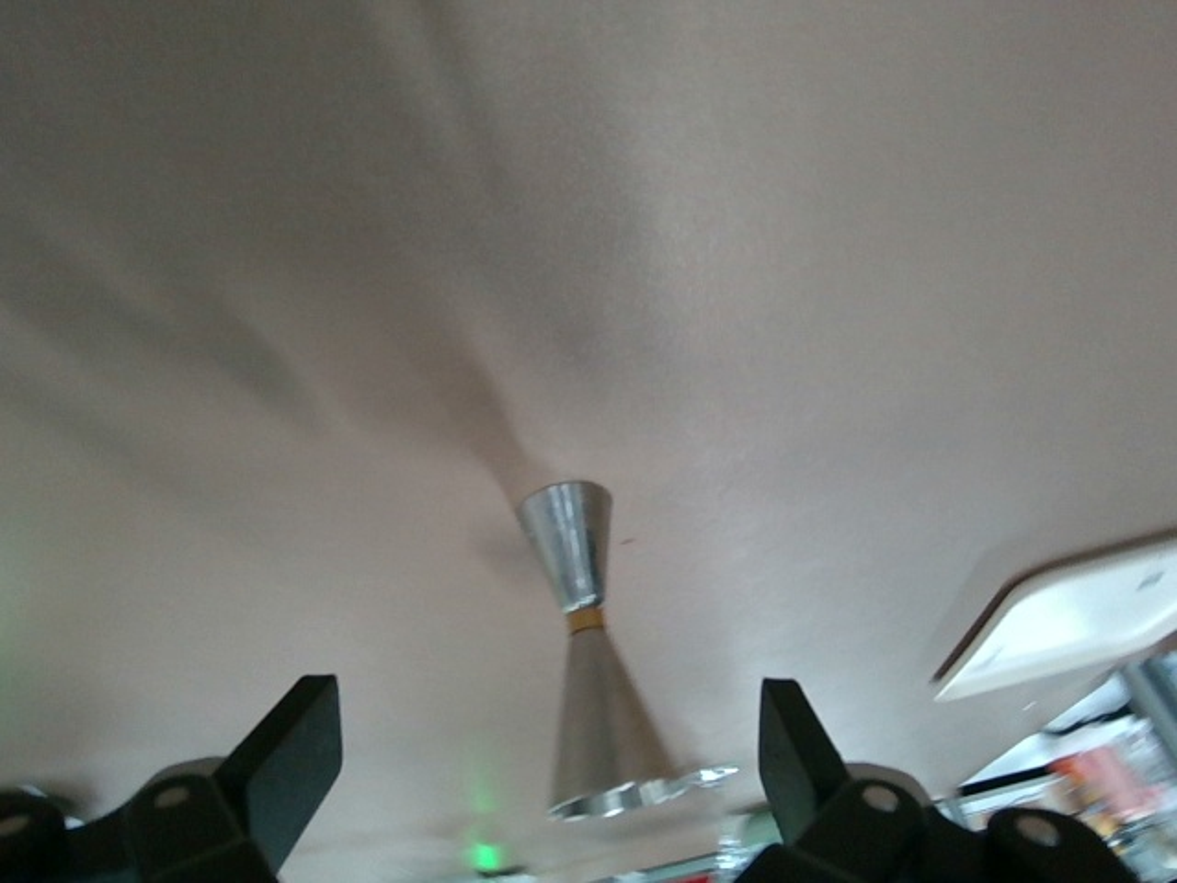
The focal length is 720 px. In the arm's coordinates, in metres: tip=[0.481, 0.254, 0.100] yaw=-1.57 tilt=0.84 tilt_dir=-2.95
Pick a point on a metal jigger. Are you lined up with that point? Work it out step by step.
Metal jigger: at (615, 768)
Where the gripper would land if lowered vertically: (488, 381)
Offset right in the image: about 0.017 m
Offset up in the image: about -0.072 m
Image right, in the arm's axes = (cos(yaw), sin(yaw)) = (cos(-1.57), sin(-1.57)) = (0.001, -1.000)
Image up, in the arm's axes = (-sin(yaw), cos(yaw)) = (1.000, 0.001)
Move = offset right * image right + offset up * image up = 0.017 * (0.001, -1.000) + (-0.072) * (1.000, 0.001) = (-0.072, -0.017) m
Target = tip + move = (0.481, 0.254) + (-0.072, -0.017) = (0.409, 0.237) m
Distance to move = sqrt((-0.072)^2 + (-0.017)^2) = 0.074 m
Lined up (within 0.02 m)? 0.074 >= 0.02, so no
